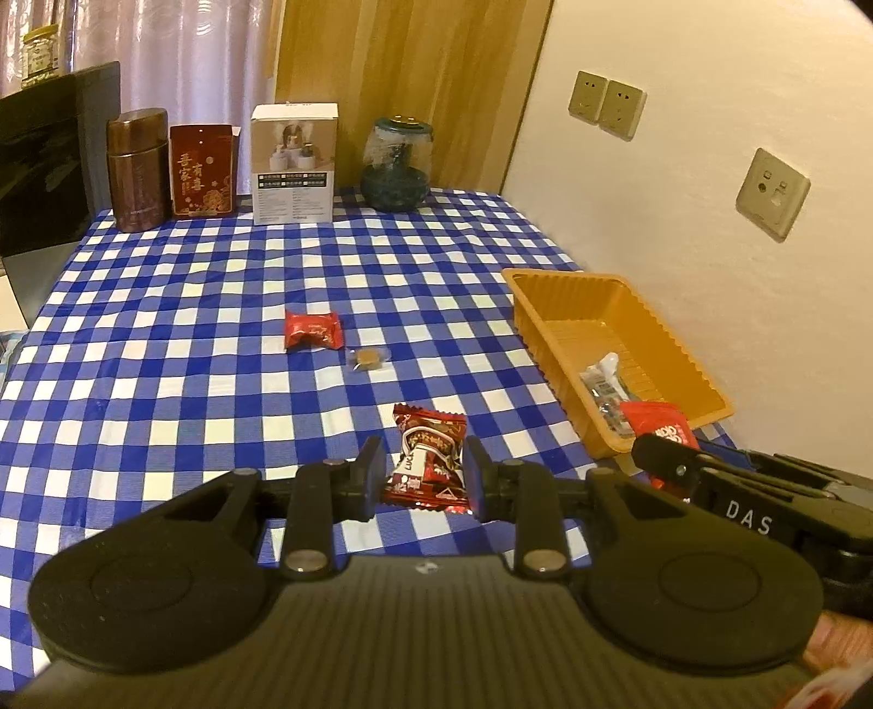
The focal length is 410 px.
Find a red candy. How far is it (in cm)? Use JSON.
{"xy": [314, 328], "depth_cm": 42.1}
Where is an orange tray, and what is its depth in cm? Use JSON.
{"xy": [571, 316], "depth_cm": 54.8}
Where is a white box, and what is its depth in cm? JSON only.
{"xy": [292, 136], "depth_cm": 53.1}
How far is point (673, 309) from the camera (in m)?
0.512
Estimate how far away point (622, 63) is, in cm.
49.7
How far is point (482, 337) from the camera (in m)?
0.491
